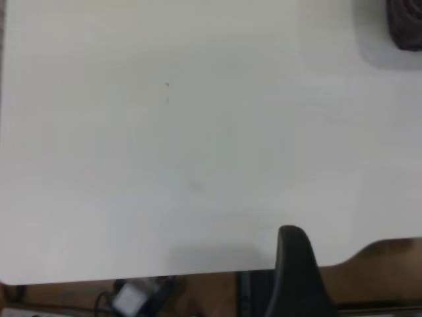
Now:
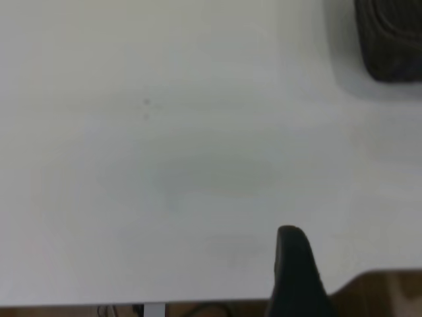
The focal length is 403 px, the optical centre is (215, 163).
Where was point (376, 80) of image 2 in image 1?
[400, 49]
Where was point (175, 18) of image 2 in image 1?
out of view
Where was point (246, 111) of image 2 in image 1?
[266, 90]
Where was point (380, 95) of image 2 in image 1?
[404, 66]
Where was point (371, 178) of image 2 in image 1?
[389, 157]
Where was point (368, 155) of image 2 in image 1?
[388, 133]
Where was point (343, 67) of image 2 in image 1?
[366, 35]
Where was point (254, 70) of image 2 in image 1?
[274, 43]
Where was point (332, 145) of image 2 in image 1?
[351, 123]
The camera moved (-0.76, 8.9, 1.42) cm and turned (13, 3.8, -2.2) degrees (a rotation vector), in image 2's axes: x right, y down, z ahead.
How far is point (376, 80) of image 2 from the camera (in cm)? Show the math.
Match in image 1: (400, 49)
Lens distortion: small
Corrected for the turn = (400, 49) rotated by (-13, -3.8, 2.2) degrees = (365, 151)
Shift in y = 151 − 80 = 71 px
Pixels from centre = 151 − 163 = -12 px
Depth = (focal length × move down − pixels from centre × move ahead) ÷ shift = (403 × 8.9 − (-12) × 1.42) ÷ 71 = (3586.7 − (-17.04)) ÷ 71 = 3603.74 ÷ 71 = 50.8 cm
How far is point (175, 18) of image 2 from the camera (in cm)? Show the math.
Match in image 1: out of view, so can't triangulate
Estimated depth ≈ 55.0 cm
